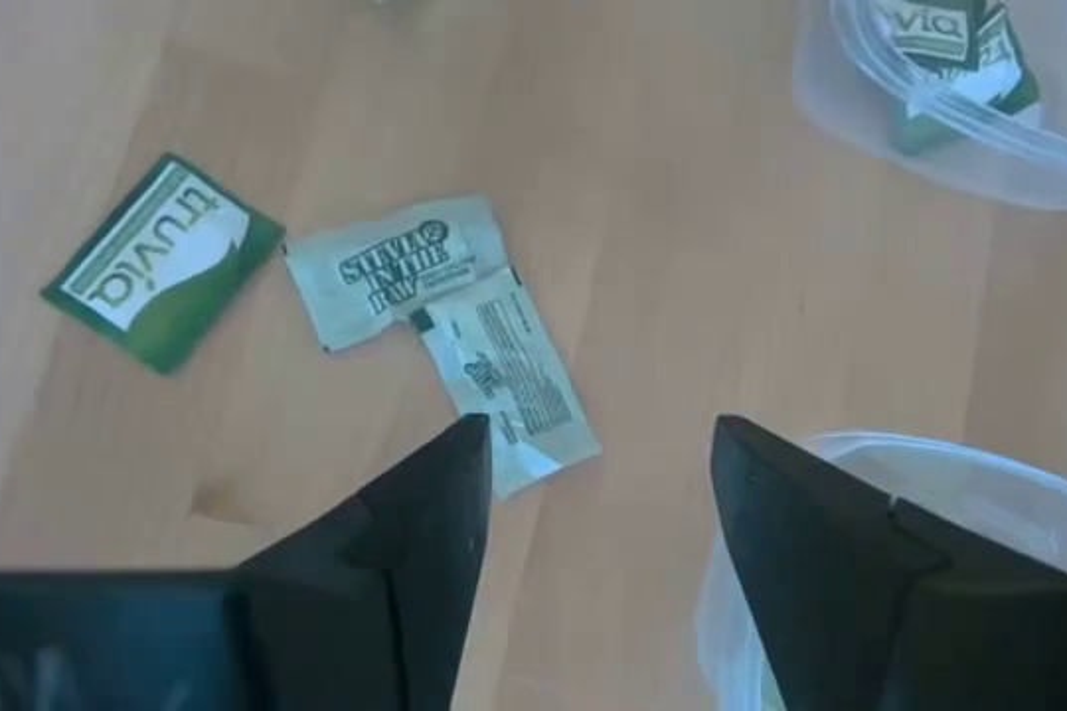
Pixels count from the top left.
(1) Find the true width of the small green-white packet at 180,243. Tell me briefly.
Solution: For the small green-white packet at 180,243, the width is 0.051 metres.
